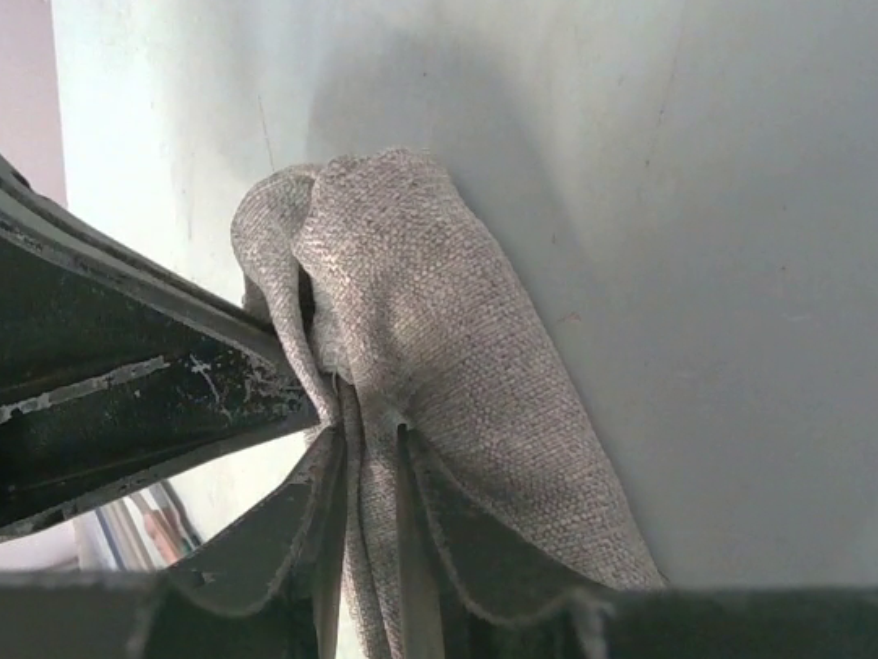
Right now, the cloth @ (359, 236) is 1.8 in from the gripper tips.
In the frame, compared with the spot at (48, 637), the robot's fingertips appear higher.
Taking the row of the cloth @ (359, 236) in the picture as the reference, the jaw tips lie below it.
